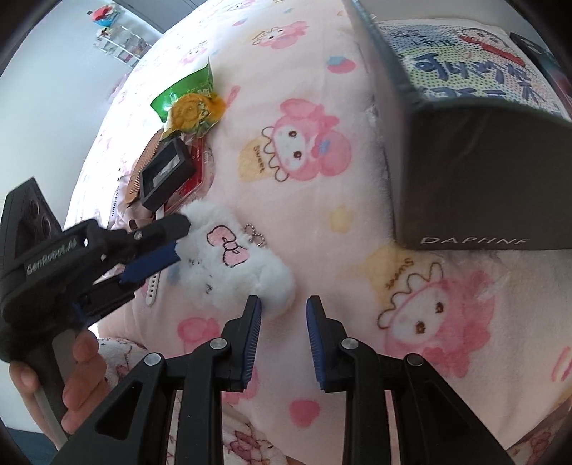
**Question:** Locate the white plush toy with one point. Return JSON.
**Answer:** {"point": [228, 264]}

